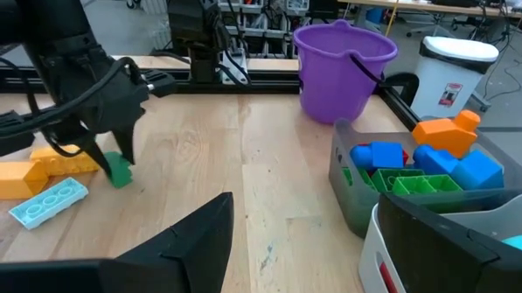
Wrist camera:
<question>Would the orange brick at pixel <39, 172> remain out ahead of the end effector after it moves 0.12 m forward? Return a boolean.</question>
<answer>True</answer>
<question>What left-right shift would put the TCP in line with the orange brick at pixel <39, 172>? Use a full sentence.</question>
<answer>I need to move sideways to line up with the orange brick at pixel <39, 172>, and the move is 0.293 m left.</answer>
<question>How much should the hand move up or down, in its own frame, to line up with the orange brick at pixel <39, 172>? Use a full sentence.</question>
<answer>The TCP, moving up or down in the end effector's frame to center on the orange brick at pixel <39, 172>, needs to go 0.078 m down.</answer>
